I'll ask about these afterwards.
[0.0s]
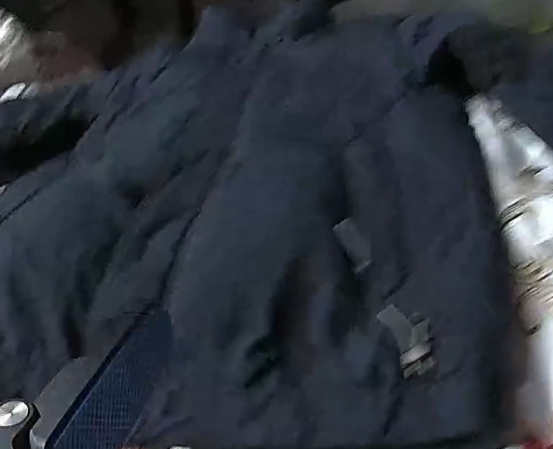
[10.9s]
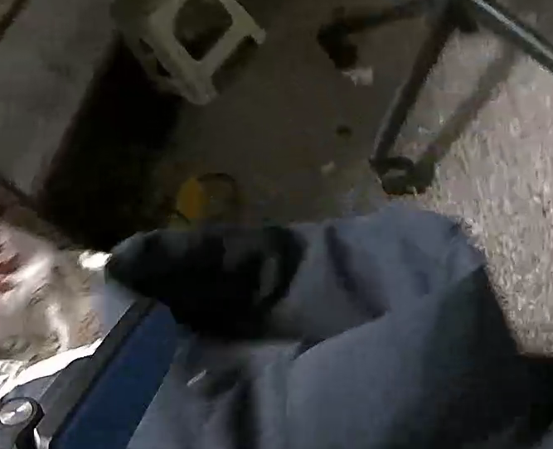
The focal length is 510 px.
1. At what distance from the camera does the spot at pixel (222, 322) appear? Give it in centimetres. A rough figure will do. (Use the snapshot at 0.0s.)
33
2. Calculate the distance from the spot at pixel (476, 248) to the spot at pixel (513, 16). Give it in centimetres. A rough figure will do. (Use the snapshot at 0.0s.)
194
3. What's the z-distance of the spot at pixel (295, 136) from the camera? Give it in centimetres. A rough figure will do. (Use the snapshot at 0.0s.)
47
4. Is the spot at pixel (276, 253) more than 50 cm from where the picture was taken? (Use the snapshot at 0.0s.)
no
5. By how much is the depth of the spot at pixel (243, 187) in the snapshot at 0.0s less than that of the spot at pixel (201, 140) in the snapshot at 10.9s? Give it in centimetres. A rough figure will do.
78
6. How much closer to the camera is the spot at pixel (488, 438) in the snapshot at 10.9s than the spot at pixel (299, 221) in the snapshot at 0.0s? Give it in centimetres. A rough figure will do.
18
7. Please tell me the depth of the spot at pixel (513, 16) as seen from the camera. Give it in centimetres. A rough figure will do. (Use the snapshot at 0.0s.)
183
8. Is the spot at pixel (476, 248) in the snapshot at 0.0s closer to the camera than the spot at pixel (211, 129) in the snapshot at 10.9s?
yes
